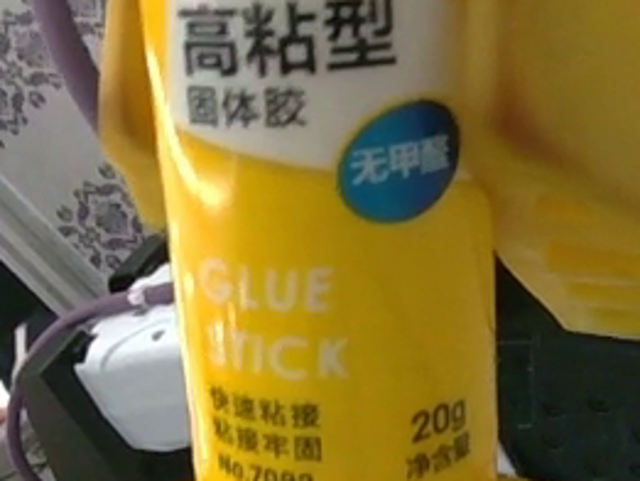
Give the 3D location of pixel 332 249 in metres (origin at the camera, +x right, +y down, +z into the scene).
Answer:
(0.001, 0.000, 0.066)

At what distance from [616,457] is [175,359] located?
0.165 m

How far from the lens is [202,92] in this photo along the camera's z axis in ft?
0.212

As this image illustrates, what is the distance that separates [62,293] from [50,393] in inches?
16.44

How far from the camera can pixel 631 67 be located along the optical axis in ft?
0.231

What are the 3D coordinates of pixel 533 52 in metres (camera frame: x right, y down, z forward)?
(0.015, -0.013, 0.068)

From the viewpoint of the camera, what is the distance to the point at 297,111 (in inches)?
2.48

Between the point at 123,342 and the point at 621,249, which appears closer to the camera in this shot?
the point at 621,249

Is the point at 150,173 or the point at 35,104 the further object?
the point at 35,104

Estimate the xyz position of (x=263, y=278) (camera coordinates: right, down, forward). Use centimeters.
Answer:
(-0.4, 0.3, 6.8)

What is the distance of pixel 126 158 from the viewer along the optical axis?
0.269 ft

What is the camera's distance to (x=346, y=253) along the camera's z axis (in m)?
0.066

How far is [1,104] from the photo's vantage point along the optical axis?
76.1cm

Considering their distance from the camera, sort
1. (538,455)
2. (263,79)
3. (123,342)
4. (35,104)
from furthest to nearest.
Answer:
(35,104), (123,342), (538,455), (263,79)

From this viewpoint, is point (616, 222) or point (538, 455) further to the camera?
point (538, 455)

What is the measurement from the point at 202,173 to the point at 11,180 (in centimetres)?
76.4

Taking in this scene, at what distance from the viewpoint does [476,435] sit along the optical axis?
0.254ft

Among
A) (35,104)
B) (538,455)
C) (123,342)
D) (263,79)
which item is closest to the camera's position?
(263,79)

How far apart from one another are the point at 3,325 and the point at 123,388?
0.588 metres

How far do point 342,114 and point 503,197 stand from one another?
0.057 ft

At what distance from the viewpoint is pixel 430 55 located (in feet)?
0.210

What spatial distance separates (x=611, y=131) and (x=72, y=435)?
35.1cm

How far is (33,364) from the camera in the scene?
0.384 metres
